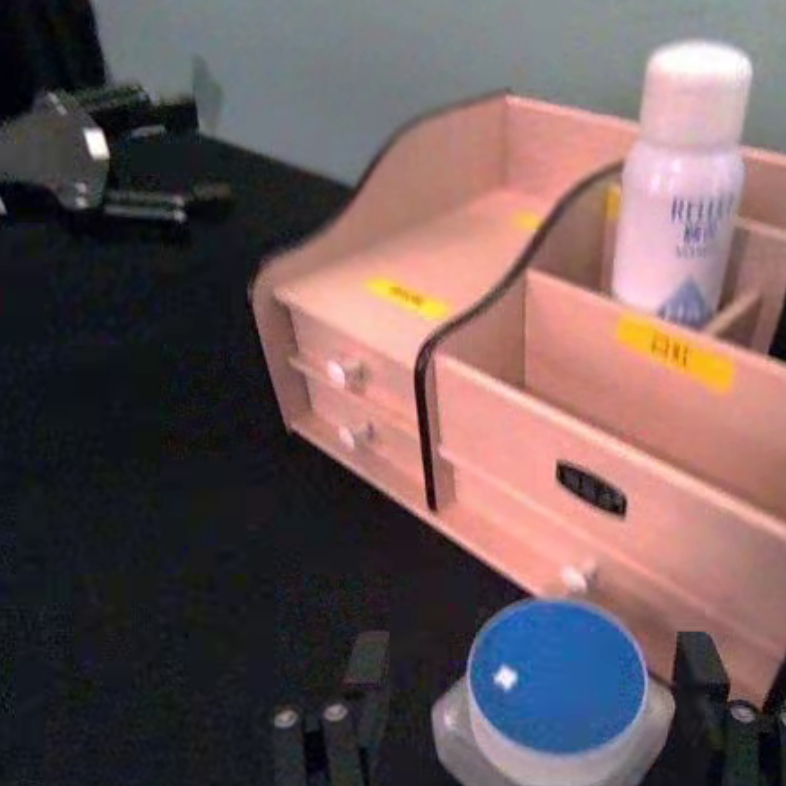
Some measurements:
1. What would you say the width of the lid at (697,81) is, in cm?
Probably around 3.4 centimeters.
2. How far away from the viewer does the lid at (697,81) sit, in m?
0.229 meters.
